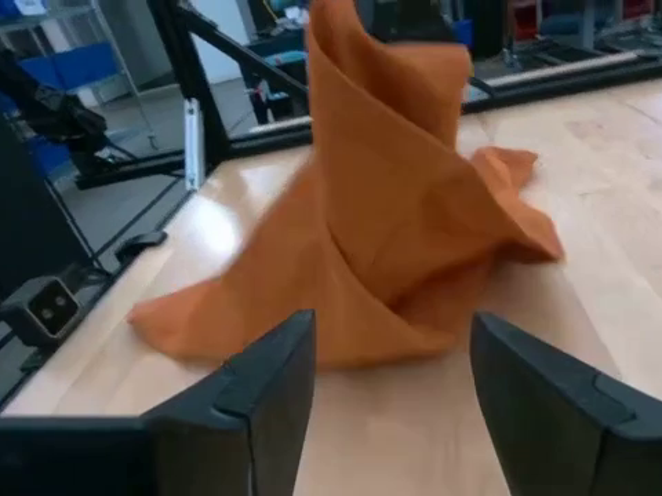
How far is it from the surface at [541, 277] over to the surface at [600, 397], in centimeters?
=> 28.1
From the surface at [54, 307], how far is the surface at [539, 175], in centimeters?
=> 47.7
What distance is the surface at [541, 277] from the camera at, in centimeters?
=> 32.0
